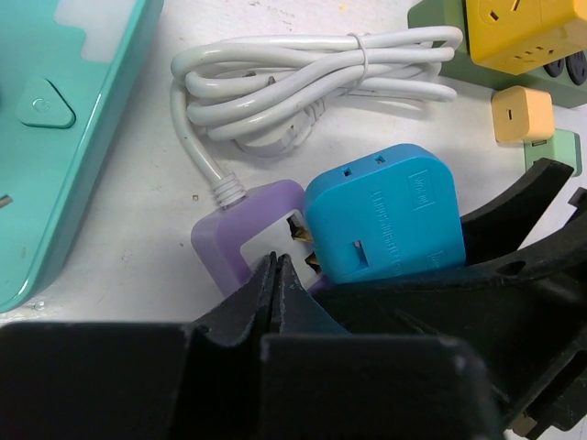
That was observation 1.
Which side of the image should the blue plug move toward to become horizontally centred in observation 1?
Left

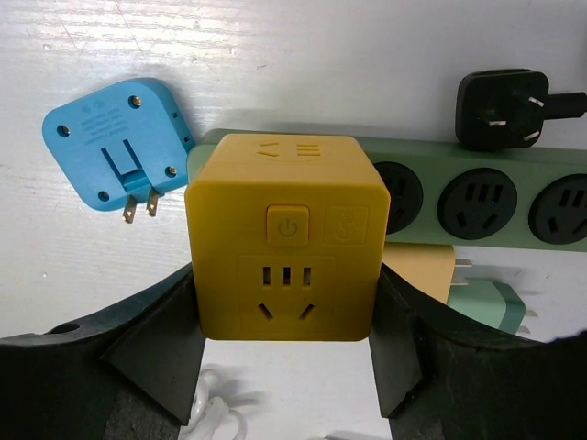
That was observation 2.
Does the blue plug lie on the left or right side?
Left

